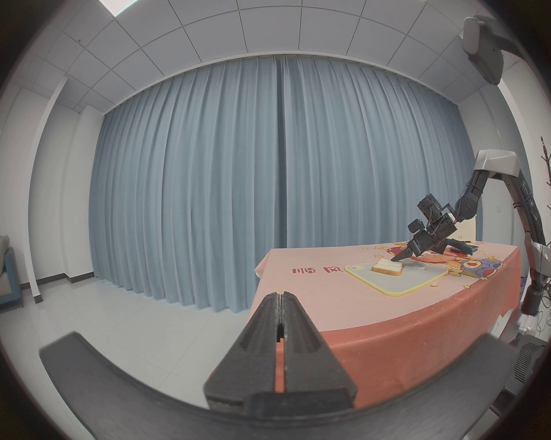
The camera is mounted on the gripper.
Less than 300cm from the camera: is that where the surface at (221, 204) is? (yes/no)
Yes.

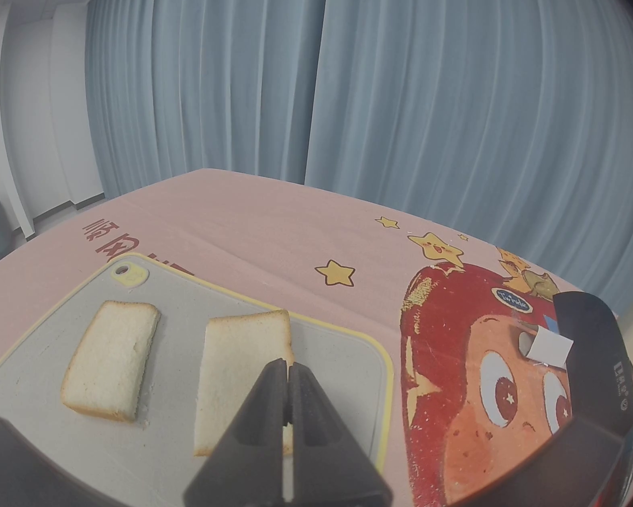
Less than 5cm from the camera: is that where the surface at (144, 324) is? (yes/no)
No.

